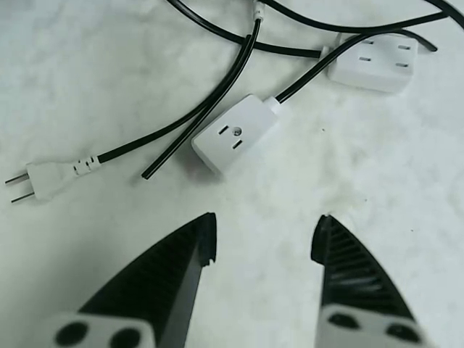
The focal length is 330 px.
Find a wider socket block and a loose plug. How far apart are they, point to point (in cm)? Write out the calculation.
Wider socket block: pixel (377, 61), depth ≈ 19.7 cm
Loose plug: pixel (47, 180), depth ≈ 19.3 cm
Offset in the image plane ≈ 20.8 cm
Depth offset = 19.7 − 19.3 = 0.4 cm
Total distance = √(offset in the image plane² + depth offset²) = √(20.8² + 0.4²) = 20.8 cm
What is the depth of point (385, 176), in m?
0.20
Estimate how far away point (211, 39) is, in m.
0.22
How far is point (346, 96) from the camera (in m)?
0.21
